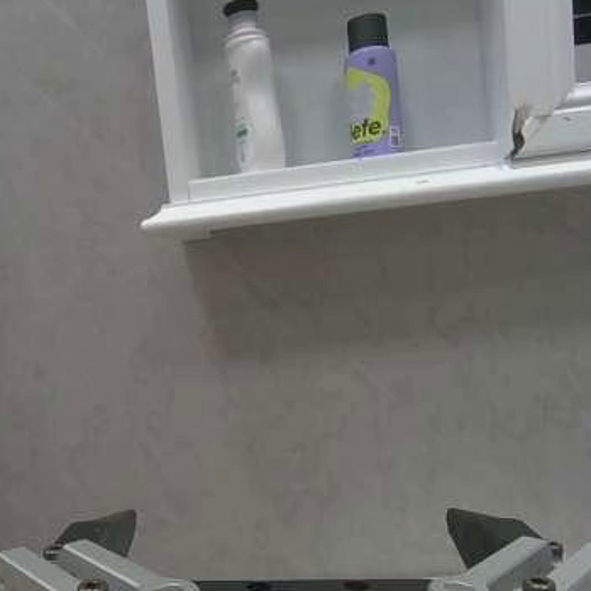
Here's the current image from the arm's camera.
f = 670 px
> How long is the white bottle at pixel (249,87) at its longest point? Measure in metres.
0.134 m
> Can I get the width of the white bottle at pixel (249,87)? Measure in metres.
0.038 m
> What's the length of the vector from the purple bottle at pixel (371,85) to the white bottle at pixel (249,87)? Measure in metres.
0.102 m
